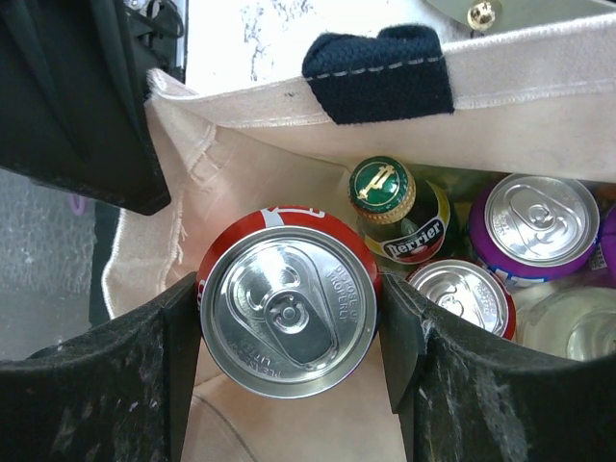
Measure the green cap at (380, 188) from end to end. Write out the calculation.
True span ≈ 2.8 cm
Opposite edges: (352, 174), (412, 204)
Span in pixels = √((412 - 352)² + (204 - 174)²) = 67 px
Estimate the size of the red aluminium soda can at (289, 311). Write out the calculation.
True span ≈ 6.1 cm
Opposite edges: (289, 206), (289, 397)
Span in pixels = 397 - 206 = 191 px
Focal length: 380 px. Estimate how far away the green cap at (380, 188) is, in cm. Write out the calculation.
Depth = focal length × true span / span in pixels = 380 × 2.8 / 67 = 15.9 cm
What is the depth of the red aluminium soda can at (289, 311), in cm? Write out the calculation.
Depth = focal length × true span / span in pixels = 380 × 6.1 / 191 = 12.1 cm
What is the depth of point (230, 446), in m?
0.147
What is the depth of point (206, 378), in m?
0.166
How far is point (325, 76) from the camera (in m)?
0.108
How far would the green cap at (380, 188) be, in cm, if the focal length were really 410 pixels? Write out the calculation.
Depth = focal length × true span / span in pixels = 410 × 2.8 / 67 = 17.1 cm
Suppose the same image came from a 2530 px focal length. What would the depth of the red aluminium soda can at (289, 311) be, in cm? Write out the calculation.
Depth = focal length × true span / span in pixels = 2530 × 6.1 / 191 = 80.8 cm
